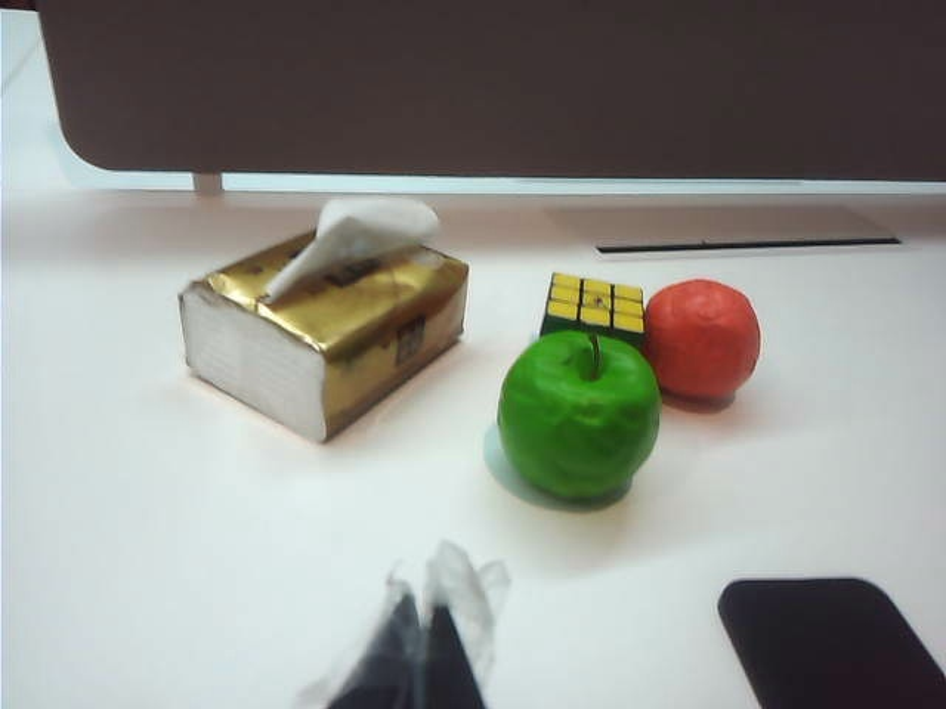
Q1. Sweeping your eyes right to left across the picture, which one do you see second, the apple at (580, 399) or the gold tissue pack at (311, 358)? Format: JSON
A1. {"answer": "the gold tissue pack"}

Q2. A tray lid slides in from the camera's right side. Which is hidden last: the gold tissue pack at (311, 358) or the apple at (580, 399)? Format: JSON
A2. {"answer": "the gold tissue pack"}

